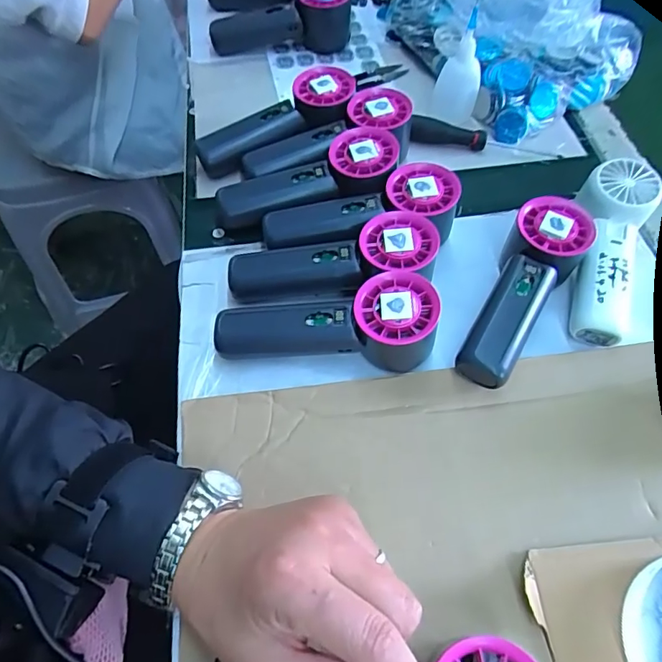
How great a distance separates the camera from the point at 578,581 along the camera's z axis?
0.958 feet

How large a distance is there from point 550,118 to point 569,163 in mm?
59

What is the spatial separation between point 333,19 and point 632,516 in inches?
21.61

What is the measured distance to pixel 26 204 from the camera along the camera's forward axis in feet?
2.857

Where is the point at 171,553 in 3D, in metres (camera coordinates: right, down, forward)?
(-0.081, 0.113, 0.252)

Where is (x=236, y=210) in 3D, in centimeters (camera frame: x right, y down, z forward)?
(-8.0, -10.1, 41.8)

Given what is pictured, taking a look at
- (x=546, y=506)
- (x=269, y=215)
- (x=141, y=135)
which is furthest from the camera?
(x=141, y=135)

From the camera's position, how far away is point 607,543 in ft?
0.998

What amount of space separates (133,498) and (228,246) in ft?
0.756

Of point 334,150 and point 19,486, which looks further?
point 334,150

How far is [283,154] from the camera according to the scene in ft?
1.440

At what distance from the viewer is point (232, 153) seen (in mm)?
450

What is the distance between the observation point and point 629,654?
0.273 metres

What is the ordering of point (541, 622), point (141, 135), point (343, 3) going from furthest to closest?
point (141, 135) > point (343, 3) > point (541, 622)

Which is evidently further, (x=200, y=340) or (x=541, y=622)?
(x=200, y=340)

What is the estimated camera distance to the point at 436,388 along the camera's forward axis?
14.02 inches

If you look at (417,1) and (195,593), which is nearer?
(195,593)

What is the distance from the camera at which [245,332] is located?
0.352 metres

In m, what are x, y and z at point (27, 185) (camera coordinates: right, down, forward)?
(-0.527, -0.252, 0.862)

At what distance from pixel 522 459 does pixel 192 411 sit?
0.227 meters

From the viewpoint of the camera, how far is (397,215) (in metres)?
0.374

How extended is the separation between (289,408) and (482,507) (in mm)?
142

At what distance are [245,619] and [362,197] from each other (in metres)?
0.304
